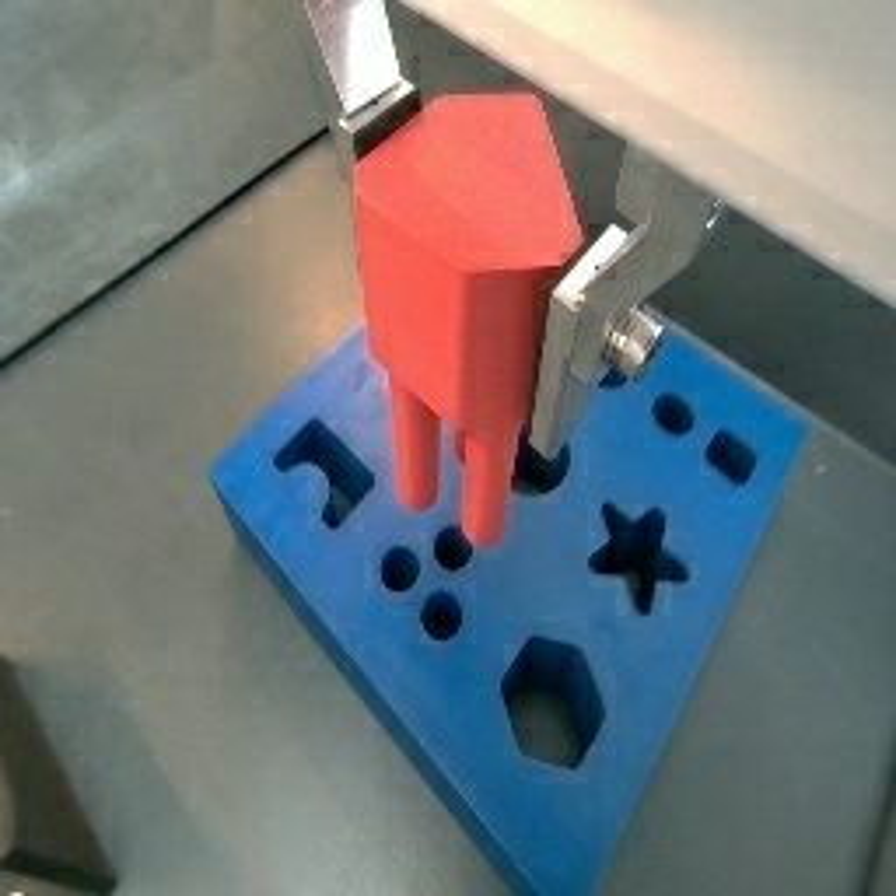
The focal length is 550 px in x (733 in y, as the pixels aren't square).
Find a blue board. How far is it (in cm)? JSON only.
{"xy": [540, 680], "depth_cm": 26.7}
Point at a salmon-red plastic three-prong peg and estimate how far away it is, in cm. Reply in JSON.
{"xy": [463, 215], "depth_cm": 11.3}
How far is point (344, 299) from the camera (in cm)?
41.2
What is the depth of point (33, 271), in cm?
39.3
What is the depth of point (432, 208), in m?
0.12
